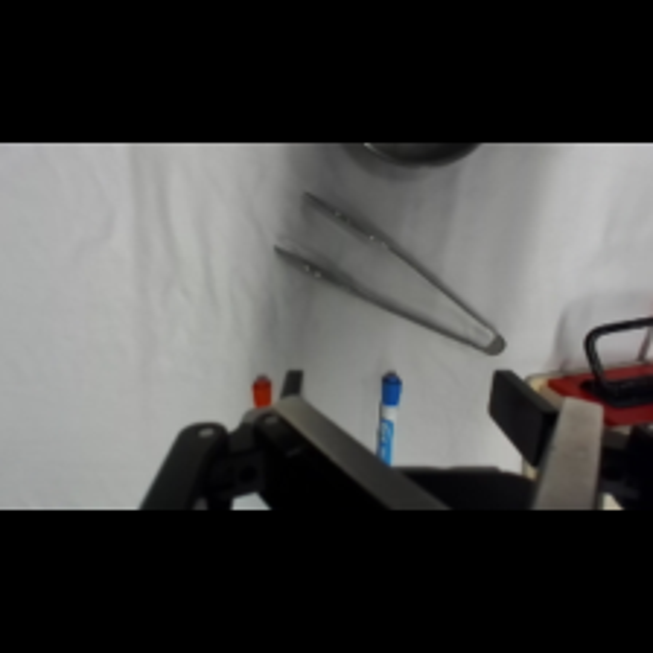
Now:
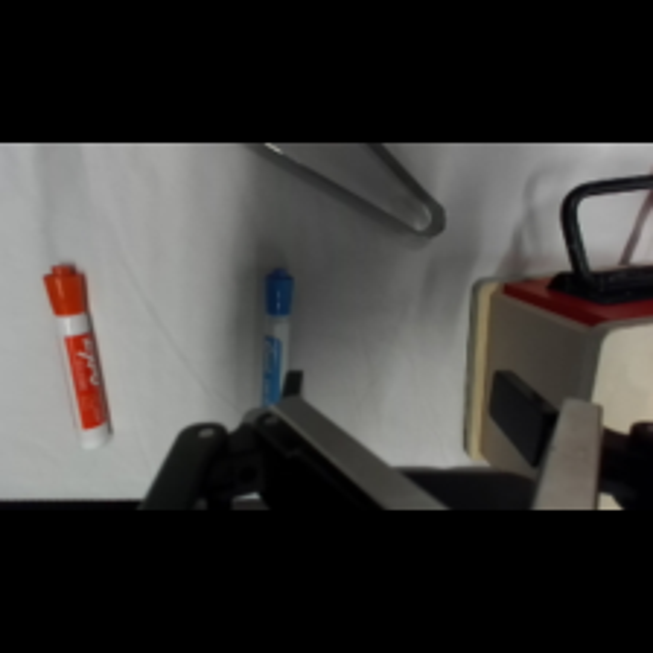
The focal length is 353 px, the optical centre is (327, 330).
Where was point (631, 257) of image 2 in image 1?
[646, 355]
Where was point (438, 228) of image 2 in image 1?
[500, 347]
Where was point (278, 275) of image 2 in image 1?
[390, 379]
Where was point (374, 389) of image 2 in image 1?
[454, 450]
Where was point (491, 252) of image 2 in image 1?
[537, 356]
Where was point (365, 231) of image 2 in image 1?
[448, 349]
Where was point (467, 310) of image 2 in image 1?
hidden
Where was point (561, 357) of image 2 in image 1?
hidden
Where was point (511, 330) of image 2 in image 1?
hidden
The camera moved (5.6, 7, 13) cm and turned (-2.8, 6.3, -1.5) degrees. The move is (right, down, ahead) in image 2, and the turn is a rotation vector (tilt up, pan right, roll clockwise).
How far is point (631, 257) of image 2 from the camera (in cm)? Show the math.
Match in image 1: (646, 355)
Lens distortion: small
Corrected for the turn = (646, 355) rotated by (2.8, -6.3, 1.5) degrees = (580, 343)
Parallax in y = 343 - 257 = 86 px
Pixels from centre = 343 - 330 = 13 px
Depth = (focal length * move down - pixels from centre * move ahead) / parallax = (353 * 7 - 13 * 13) / 86 = (2471 - 169) / 86 = 2302 / 86 = 26.8 cm
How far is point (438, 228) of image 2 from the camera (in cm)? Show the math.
Match in image 1: (500, 347)
Lens distortion: small
Corrected for the turn = (500, 347) rotated by (2.8, -6.3, 1.5) degrees = (454, 333)
Parallax in y = 333 - 228 = 105 px
Pixels from centre = 333 - 330 = 3 px
Depth = (focal length * move down - pixels from centre * move ahead) / parallax = (353 * 7 - 3 * 13) / 105 = (2471 - 39) / 105 = 2432 / 105 = 23.2 cm
